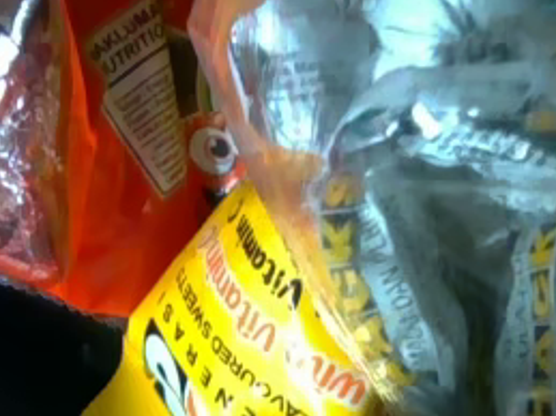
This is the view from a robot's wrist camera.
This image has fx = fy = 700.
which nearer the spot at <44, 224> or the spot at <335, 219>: spot at <335, 219>
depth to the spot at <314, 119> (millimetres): 83
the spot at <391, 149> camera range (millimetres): 78
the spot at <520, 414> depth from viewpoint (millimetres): 80
